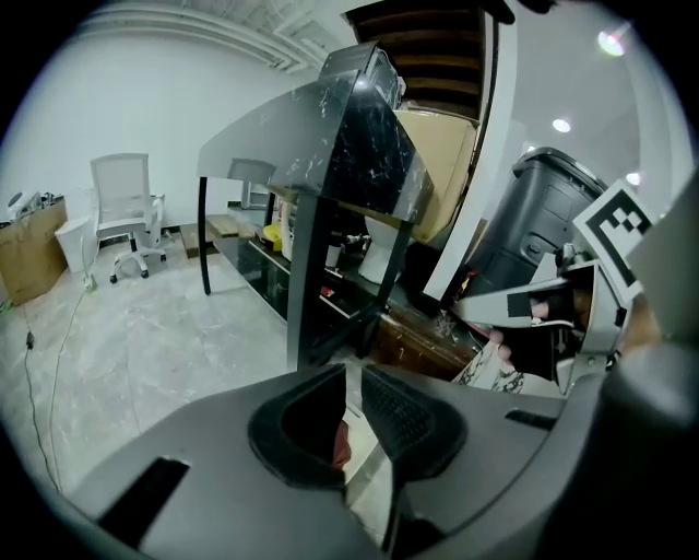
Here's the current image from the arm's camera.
Please compare the black marble-topped table @ (x=334, y=143) and the point at (x=397, y=316) and say which is nearer to the camera.
The black marble-topped table @ (x=334, y=143).
Straight-line distance, the point at (x=348, y=150) to the black marble-topped table @ (x=334, y=143) (inches)?
0.9 in.
Which one is more in the foreground, the point at (x=391, y=347) or the point at (x=368, y=256)?
The point at (x=391, y=347).
camera-to-point at (x=424, y=149) minus camera-to-point at (x=348, y=150) (inches)?
12.1 in.
Let me check the distance from the point at (x=397, y=316) to the point at (x=476, y=270). Report lengths in inches.
20.3 in.
How far from the camera would you say the point at (x=462, y=254) is (inches)?
26.4 in.
